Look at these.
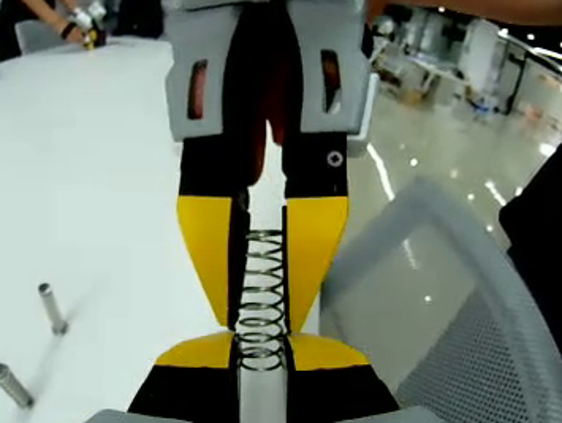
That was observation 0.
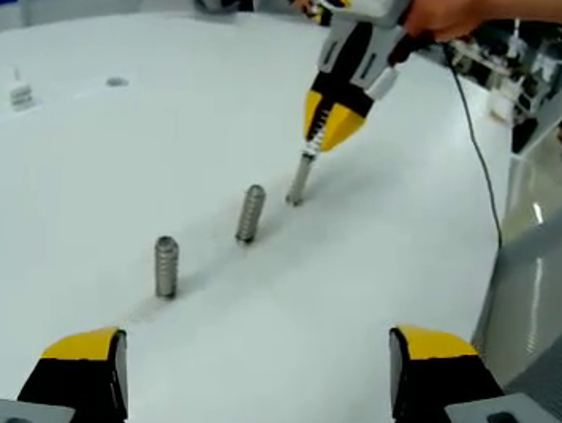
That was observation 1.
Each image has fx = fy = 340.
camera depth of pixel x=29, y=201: 25.4 cm.
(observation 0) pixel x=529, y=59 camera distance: 442.2 cm.
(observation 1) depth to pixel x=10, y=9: 119.2 cm.
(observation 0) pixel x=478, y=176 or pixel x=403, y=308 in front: Pixel x=403, y=308.
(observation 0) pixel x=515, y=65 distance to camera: 461.9 cm.
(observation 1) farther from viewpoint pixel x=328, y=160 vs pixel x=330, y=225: Pixel x=328, y=160.
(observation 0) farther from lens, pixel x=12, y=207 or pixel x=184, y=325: Pixel x=12, y=207.
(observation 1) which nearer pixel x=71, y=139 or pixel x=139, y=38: Pixel x=71, y=139.
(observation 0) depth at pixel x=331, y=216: 10.7 cm.
